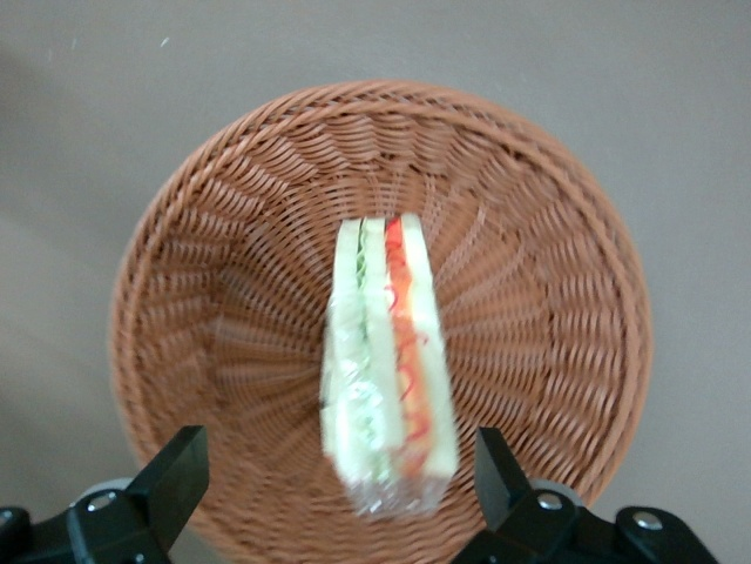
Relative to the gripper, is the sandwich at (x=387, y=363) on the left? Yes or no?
no
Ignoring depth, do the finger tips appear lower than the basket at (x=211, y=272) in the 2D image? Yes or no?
Yes.
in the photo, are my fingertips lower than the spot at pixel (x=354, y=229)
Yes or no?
Yes.
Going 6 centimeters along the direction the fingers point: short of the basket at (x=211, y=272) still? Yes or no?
yes
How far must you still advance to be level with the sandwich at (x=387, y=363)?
Roughly 3.5 centimeters.
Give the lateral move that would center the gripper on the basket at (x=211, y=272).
About 8.9 centimeters left, I think.
